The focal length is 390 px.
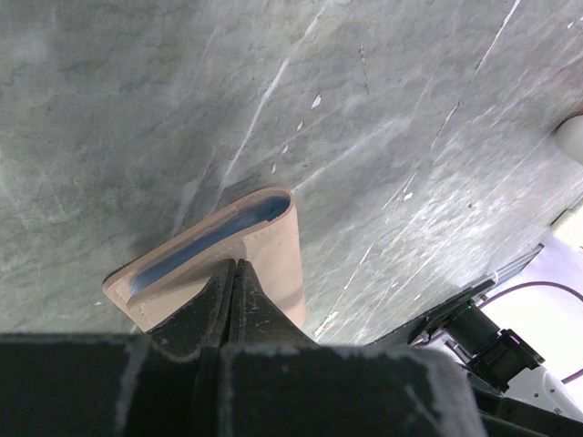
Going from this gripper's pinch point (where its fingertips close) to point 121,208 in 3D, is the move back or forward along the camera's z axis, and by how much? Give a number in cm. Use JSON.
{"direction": "back", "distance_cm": 2.6}

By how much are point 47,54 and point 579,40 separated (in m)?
0.286

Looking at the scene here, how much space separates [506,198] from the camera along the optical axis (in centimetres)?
39.5

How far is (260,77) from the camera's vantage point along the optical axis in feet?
0.400

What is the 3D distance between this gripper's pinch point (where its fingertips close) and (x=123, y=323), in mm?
60

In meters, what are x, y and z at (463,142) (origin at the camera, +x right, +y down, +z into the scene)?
(0.102, -0.046, 0.247)

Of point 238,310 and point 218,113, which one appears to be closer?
point 238,310

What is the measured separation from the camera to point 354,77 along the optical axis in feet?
0.488

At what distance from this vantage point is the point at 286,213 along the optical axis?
148mm

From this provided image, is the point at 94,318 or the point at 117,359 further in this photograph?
the point at 94,318

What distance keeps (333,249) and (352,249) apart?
21 mm

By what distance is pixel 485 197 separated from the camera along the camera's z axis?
0.351 metres

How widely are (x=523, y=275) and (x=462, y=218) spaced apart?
0.608 meters

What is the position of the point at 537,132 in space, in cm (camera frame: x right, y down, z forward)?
(18.8, -6.6, 32.0)

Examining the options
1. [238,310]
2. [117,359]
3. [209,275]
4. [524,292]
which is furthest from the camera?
[524,292]

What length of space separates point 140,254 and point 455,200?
24.9 centimetres

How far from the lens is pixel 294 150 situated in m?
0.155

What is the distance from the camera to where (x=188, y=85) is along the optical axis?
4.25 inches

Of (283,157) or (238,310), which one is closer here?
(238,310)

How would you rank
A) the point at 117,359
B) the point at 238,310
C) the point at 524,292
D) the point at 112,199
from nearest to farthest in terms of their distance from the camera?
the point at 117,359 < the point at 238,310 < the point at 112,199 < the point at 524,292

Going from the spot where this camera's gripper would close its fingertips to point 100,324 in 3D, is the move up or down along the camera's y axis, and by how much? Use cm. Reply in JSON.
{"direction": "down", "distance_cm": 2.5}

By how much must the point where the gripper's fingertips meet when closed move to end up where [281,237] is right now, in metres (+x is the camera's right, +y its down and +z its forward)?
(0.017, -0.011, 0.006)

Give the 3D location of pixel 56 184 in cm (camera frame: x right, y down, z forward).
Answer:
(-6.5, -0.9, 10.2)

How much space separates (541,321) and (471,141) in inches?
29.61

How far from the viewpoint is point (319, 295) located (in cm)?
27.8

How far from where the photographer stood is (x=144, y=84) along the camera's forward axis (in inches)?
3.92

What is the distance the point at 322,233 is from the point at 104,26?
0.154 meters
